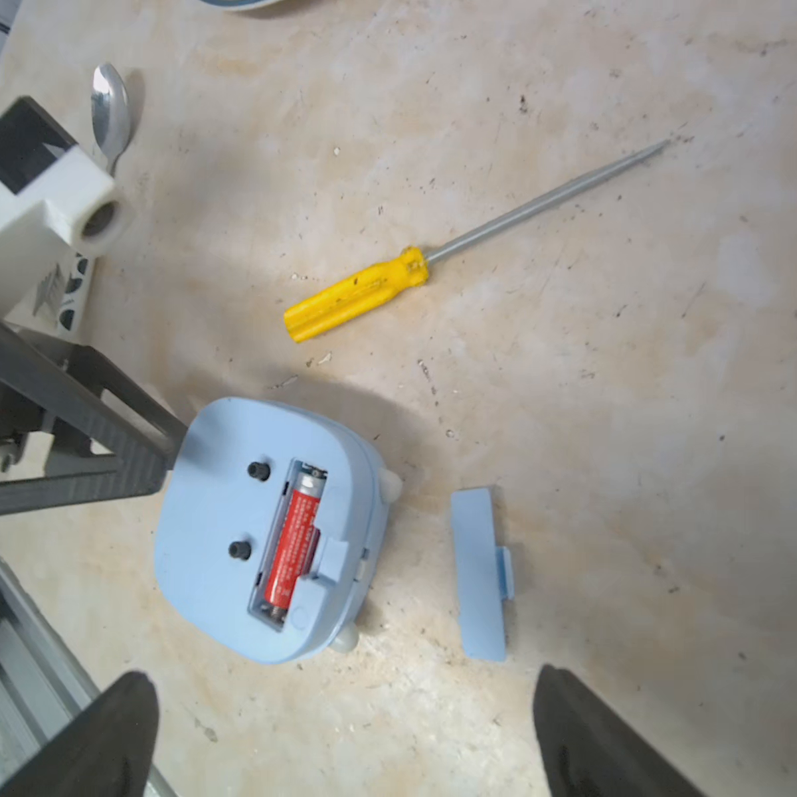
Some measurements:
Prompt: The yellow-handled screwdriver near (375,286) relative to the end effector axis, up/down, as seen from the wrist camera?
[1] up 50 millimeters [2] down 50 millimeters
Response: 1

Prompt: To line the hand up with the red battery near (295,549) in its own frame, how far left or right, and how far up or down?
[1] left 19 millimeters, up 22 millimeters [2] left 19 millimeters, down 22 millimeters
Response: 2

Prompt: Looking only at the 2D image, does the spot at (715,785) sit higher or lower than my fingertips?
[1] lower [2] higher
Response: 1

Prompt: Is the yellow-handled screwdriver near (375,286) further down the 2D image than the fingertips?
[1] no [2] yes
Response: 1

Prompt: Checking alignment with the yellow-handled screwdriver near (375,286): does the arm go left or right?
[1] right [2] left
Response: 1

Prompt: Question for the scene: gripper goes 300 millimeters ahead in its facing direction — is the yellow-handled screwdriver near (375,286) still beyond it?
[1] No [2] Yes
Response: 1

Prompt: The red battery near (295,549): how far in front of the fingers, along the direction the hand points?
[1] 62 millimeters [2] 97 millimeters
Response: 1

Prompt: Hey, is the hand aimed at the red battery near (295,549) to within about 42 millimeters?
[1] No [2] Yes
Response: 2

